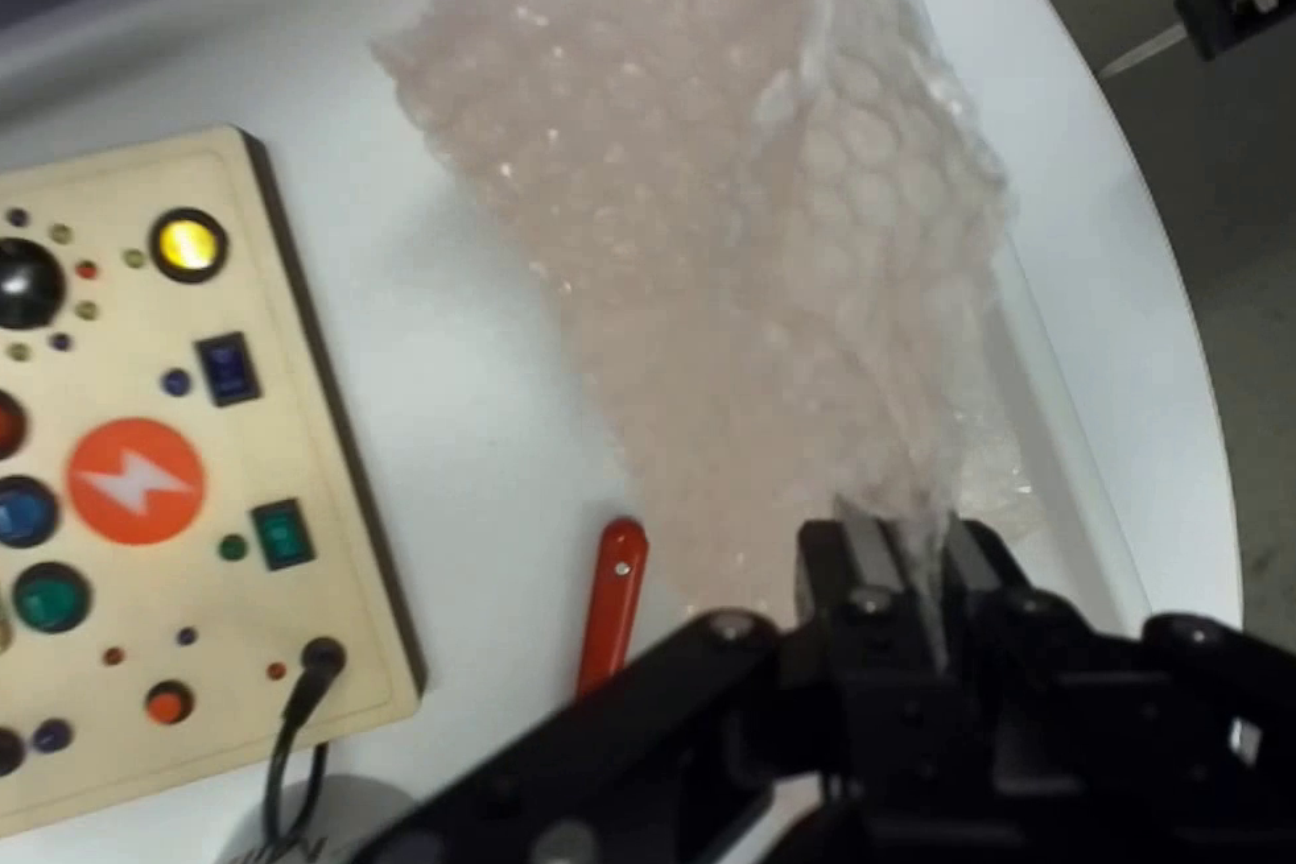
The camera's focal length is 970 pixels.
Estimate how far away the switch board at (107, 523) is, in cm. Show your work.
Actual size ≈ 20.4 cm
Endpoints: (4, 173), (185, 784)
Apparent size = sqrt((185 - 4)^2 + (784 - 173)^2) = 637 px
Distance from the camera = focal length * actual size / apparent size = 970 * 20.4 / 637 = 31.1 cm
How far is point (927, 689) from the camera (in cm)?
10.3
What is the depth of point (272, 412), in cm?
31.6
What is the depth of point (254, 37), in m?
0.322
